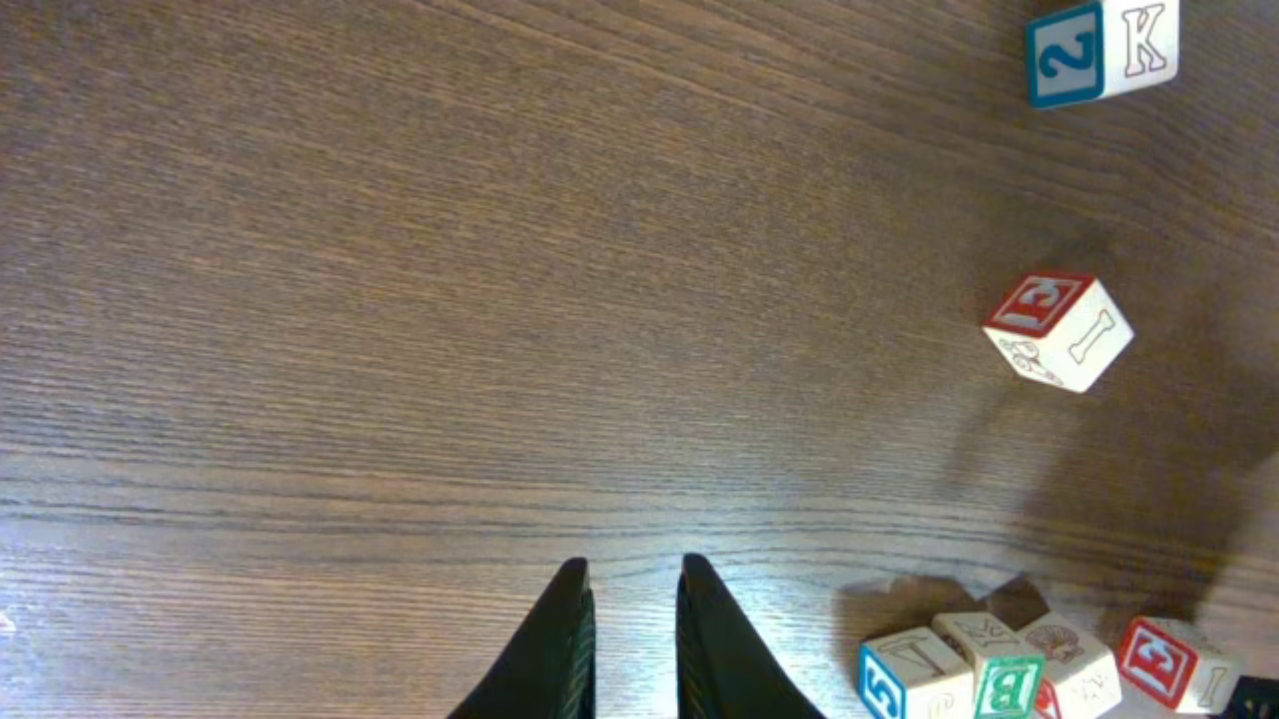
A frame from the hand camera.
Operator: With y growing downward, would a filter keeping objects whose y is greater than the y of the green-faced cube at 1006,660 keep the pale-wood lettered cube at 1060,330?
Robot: no
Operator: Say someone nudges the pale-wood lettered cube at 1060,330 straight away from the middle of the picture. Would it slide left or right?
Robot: right
